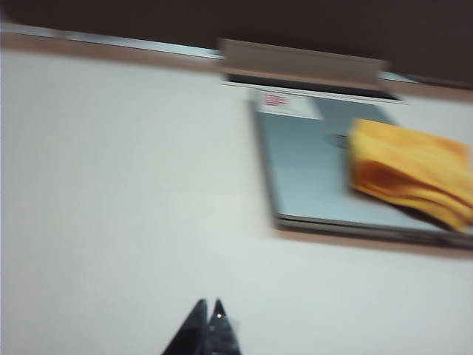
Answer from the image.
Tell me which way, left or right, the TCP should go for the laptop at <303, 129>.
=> right
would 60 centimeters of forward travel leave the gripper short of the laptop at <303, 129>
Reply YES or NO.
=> NO
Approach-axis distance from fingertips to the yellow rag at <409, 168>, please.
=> 25.1 centimeters
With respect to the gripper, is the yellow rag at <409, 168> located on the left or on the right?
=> right
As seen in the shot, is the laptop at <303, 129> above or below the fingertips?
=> above
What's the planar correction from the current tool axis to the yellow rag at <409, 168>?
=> 18.2 centimeters to the right, 8.3 centimeters down
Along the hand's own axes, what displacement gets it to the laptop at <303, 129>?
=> 9.0 centimeters to the right, 8.8 centimeters down, 37.9 centimeters forward
